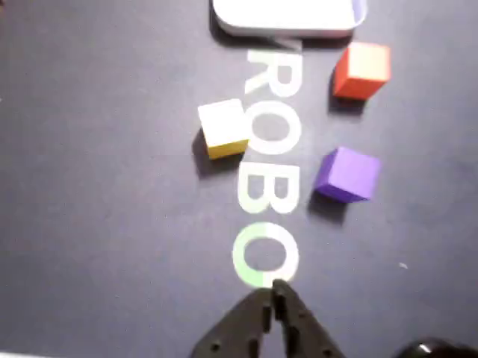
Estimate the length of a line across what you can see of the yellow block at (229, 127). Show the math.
Physical span ≈ 2.6 cm
Endpoints: (203, 133), (245, 124)
Span in the image = √((245 - 203)² + (133 - 124)²) = 43 px
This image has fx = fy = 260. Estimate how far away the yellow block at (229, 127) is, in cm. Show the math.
Distance = focal length × physical span / span in the image = 260 × 2.6 / 43 = 15.7 cm
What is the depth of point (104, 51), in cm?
17.2
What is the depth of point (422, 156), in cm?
19.4
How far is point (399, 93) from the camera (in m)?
0.198
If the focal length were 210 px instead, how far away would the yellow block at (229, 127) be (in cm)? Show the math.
Distance = focal length × physical span / span in the image = 210 × 2.6 / 43 = 12.7 cm
